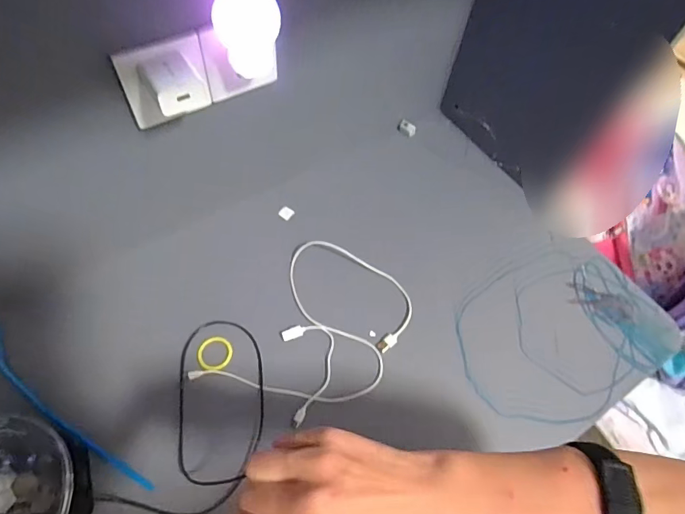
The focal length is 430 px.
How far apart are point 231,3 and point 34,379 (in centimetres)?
47.8

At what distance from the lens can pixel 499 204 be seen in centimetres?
71.0

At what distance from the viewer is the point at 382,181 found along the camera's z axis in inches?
28.94

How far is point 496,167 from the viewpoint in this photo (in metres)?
0.726

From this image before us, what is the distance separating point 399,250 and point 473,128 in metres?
0.253

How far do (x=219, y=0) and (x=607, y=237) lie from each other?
79.5 cm

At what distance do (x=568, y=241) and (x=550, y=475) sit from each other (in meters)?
0.497

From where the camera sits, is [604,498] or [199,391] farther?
[199,391]

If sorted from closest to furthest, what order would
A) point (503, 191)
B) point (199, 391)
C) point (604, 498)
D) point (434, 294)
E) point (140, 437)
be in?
1. point (604, 498)
2. point (140, 437)
3. point (199, 391)
4. point (434, 294)
5. point (503, 191)

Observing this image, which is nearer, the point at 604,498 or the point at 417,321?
the point at 604,498

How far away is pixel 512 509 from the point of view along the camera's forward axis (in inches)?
9.73

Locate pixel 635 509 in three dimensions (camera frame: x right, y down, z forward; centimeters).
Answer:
(16.5, 14.2, 24.9)

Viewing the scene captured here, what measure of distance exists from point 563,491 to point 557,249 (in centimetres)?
48.3

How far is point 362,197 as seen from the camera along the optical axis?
0.726m

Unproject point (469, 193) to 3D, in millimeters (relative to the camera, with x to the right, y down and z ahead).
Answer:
(212, -106, 727)

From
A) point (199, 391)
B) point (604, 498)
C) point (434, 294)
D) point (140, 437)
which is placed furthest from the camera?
point (434, 294)

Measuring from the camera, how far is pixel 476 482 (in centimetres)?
25.1

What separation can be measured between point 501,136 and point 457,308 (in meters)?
0.302

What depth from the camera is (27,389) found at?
19.87 inches

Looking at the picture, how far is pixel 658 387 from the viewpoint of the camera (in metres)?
0.839

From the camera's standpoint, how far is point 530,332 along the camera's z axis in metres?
0.589

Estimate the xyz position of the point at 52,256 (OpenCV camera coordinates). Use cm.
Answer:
(-35.3, -0.1, 51.8)

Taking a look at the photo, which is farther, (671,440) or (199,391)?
(671,440)
